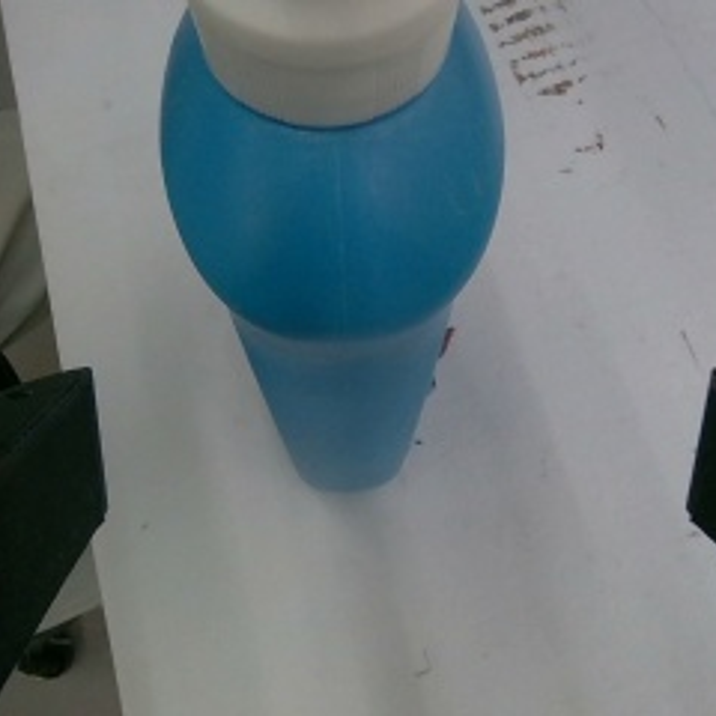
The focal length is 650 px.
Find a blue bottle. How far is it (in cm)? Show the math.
Pixel: (338, 269)
Edges: (186, 246), (484, 246)
Size in pixels = 484 - 186 = 298 px
Physical size ≈ 4.4 cm
Depth = focal length × physical size / size in pixels = 650 × 4.4 / 298 = 9.6 cm
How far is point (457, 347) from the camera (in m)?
0.257
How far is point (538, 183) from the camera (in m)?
0.280
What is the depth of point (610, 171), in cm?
28.1
